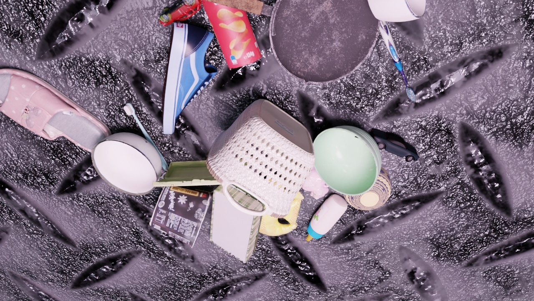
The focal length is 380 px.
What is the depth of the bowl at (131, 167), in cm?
84.8
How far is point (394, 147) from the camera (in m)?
0.79
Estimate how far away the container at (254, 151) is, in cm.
73.6
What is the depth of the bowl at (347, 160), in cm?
79.7
